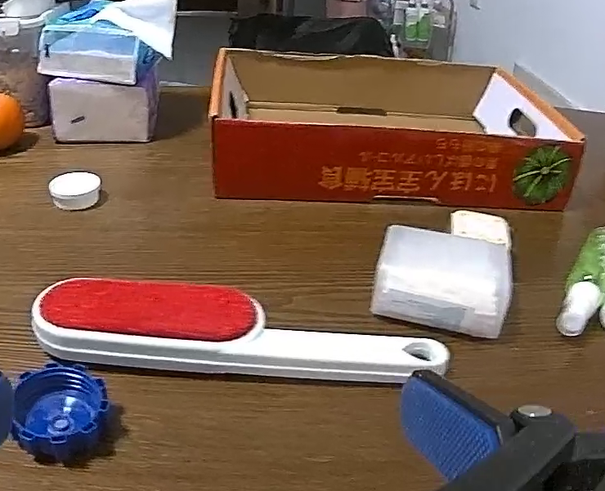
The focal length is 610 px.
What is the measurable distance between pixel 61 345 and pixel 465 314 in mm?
233

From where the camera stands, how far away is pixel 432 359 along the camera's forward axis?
33.6 centimetres

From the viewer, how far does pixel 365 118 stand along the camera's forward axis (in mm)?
677

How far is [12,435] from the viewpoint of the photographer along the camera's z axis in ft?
0.854

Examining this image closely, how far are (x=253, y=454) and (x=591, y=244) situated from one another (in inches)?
11.80

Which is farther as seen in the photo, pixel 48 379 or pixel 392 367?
pixel 392 367

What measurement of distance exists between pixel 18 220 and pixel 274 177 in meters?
0.207

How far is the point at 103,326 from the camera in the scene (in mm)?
309

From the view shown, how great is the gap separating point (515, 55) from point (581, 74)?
378 millimetres

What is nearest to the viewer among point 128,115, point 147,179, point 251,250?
point 251,250

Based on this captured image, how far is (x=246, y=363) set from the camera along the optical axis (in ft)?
1.039

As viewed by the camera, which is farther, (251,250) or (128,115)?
(128,115)

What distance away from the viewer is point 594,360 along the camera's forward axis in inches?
14.21

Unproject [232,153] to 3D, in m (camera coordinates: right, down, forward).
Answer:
(-0.054, -0.071, 0.472)

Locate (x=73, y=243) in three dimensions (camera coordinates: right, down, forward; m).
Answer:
(-0.166, -0.001, 0.424)

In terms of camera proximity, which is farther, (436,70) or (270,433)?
(436,70)

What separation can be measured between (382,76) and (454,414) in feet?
1.973

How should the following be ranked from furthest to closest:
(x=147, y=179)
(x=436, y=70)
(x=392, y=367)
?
(x=436, y=70)
(x=147, y=179)
(x=392, y=367)

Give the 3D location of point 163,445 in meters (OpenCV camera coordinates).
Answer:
(-0.066, 0.098, 0.282)

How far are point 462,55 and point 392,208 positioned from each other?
1736 millimetres

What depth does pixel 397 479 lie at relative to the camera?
10.98 inches

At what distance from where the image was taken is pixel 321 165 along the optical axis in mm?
483

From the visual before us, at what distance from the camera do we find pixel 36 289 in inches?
14.68
